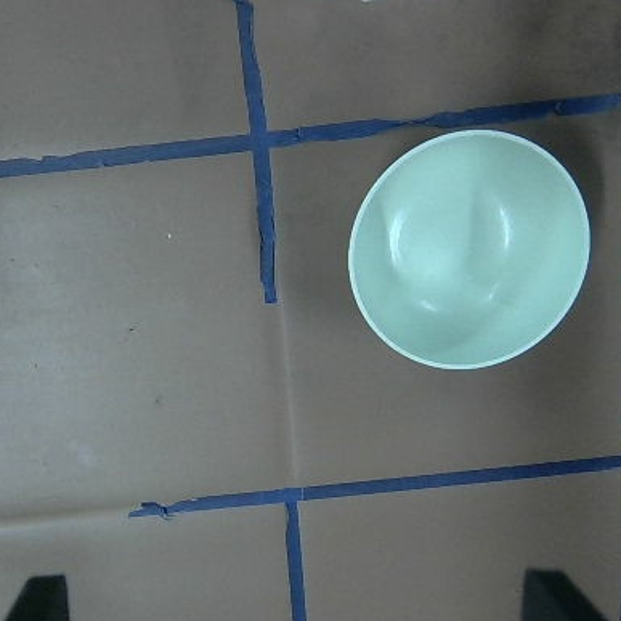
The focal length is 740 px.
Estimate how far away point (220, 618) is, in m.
0.54
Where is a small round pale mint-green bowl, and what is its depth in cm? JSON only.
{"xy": [469, 239], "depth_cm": 45.9}
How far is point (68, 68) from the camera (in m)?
0.43
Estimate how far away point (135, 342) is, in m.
0.48
